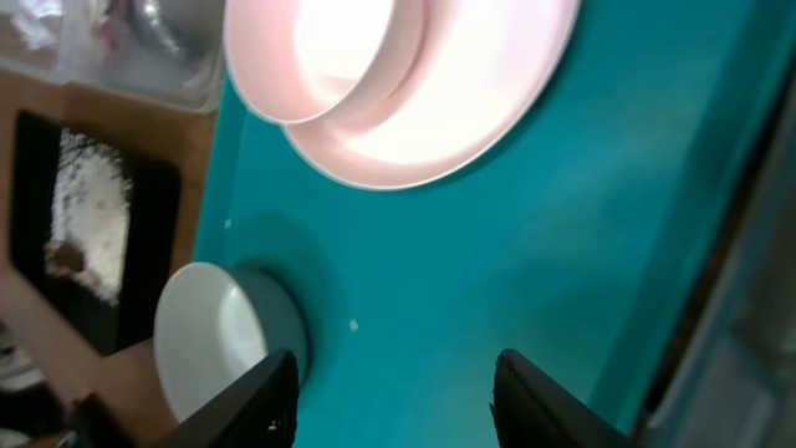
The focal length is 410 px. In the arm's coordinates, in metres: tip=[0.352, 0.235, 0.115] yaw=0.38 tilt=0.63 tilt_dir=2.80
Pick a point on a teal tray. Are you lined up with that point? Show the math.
Teal tray: pixel (535, 256)
Spot straight below the gripper: (512, 287)
Gap right in the picture ≈ 0.011 m
Gap up in the picture ≈ 0.016 m
Picture right, in the arm's axes = (cos(yaw), sin(yaw)) = (cos(0.38), sin(0.38)) = (0.929, 0.371)
Picture up, in the arm's axes = (-sin(yaw), cos(yaw)) = (-0.371, 0.929)
Move = gap right * picture right + gap up * picture up = 0.011 * (0.929, 0.371) + 0.016 * (-0.371, 0.929) = (0.004, 0.019) m
Goal = tip + move = (0.352, 0.235) + (0.004, 0.019) = (0.356, 0.254) m
Distance to move = sqrt(0.004^2 + 0.019^2) = 0.019 m
Lined up (within 0.02 m)? 0.019 < 0.02, so yes
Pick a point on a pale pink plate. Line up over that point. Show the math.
Pale pink plate: pixel (411, 138)
Spot straight below the gripper: (512, 287)
Gap right in the picture ≈ -0.054 m
Gap up in the picture ≈ 0.076 m
Picture right, in the arm's axes = (cos(yaw), sin(yaw)) = (cos(0.38), sin(0.38)) = (0.929, 0.371)
Picture up, in the arm's axes = (-sin(yaw), cos(yaw)) = (-0.371, 0.929)
Move = gap right * picture right + gap up * picture up = -0.054 * (0.929, 0.371) + 0.076 * (-0.371, 0.929) = (-0.078, 0.051) m
Goal = tip + move = (0.352, 0.235) + (-0.078, 0.051) = (0.274, 0.286) m
Distance to move = sqrt((-0.078)^2 + 0.051^2) = 0.093 m
Lined up to begin with (within 0.02 m)? 0.093 >= 0.02, so no
